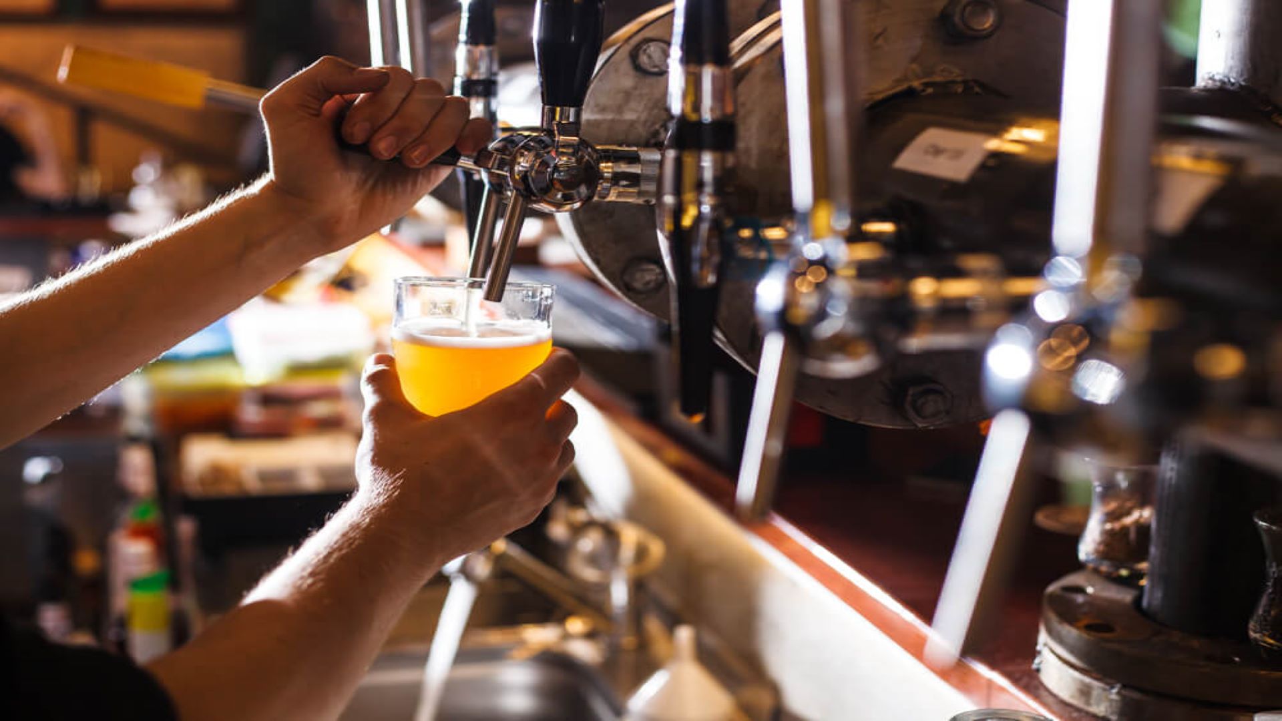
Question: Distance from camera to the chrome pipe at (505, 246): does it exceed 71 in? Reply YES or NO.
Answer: NO

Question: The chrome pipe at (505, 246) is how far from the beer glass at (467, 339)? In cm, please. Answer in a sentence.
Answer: Measured in 3D, the distance from the beer glass at (467, 339) to the chrome pipe at (505, 246) is 13.5 cm.

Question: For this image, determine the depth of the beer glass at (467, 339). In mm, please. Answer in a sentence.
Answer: Looking through the camera, the beer glass at (467, 339) is about 1078 mm away.

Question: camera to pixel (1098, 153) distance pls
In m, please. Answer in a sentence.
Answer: The distance from the camera to pixel (1098, 153) is 0.676 m.

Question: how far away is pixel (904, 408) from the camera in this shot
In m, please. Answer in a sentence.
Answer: The depth of pixel (904, 408) is 0.879 m.

